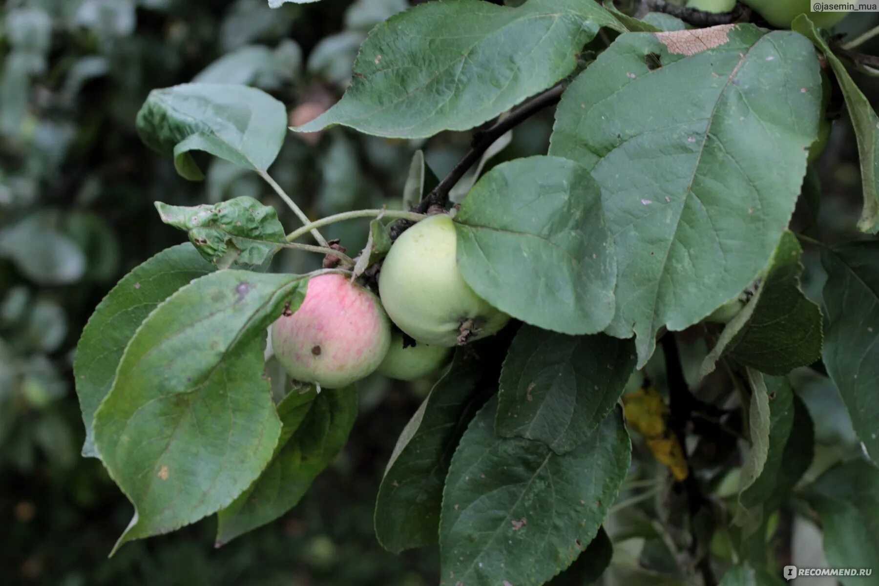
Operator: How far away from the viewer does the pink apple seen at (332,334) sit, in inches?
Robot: It's 14.0 in away.
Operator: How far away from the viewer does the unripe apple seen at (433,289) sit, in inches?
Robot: It's 13.5 in away.
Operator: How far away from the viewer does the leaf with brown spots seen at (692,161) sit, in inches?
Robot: It's 13.4 in away.
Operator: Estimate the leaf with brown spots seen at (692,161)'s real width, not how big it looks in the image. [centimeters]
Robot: Around 7.7 cm, I'd say.
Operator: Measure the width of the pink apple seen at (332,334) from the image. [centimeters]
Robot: Approximately 3.8 cm.
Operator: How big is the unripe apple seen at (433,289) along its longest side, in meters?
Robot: That's around 0.039 m.
